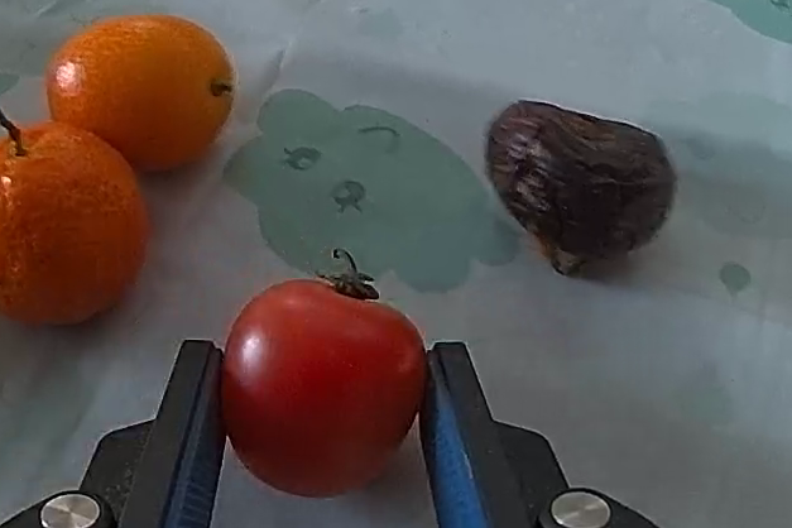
* **the red tomato located at (321,382) - width:** 0.03m.
* **nearest pick (the red tomato located at (321,382), the dark wrinkled fruit):** The red tomato.
